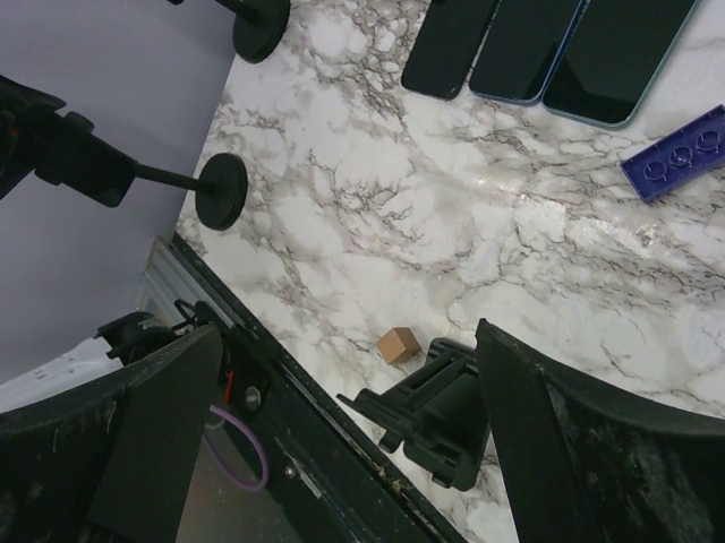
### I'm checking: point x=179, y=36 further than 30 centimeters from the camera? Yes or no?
yes

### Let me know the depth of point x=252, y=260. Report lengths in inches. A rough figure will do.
23

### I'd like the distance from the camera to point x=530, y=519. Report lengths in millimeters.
100

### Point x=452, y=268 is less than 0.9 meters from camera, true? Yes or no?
yes

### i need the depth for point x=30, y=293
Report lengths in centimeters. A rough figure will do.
68

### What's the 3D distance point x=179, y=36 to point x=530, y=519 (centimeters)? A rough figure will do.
74

